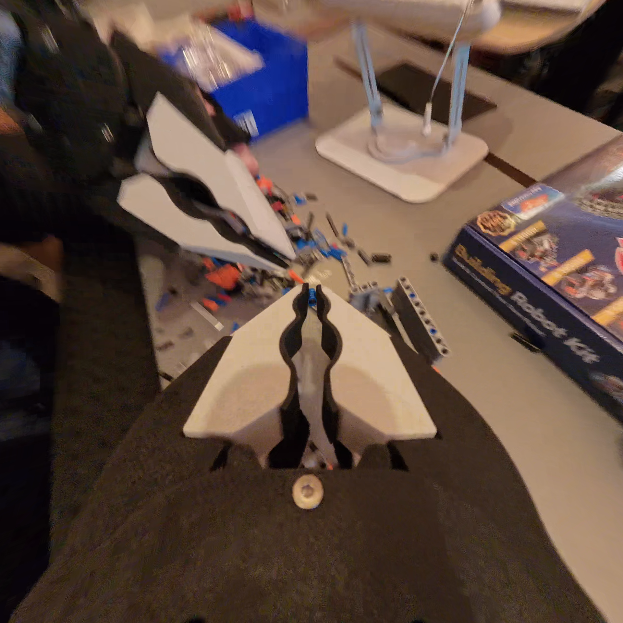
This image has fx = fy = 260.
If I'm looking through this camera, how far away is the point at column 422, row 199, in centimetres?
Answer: Approximately 35.0 cm
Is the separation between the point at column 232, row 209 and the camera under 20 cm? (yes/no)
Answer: Yes
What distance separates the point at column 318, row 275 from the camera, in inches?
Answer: Approximately 12.5 in
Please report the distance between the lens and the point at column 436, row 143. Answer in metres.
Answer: Approximately 0.397 m
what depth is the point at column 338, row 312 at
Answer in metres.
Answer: Approximately 0.107 m
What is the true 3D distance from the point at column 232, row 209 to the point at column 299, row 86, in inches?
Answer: Approximately 17.6 in
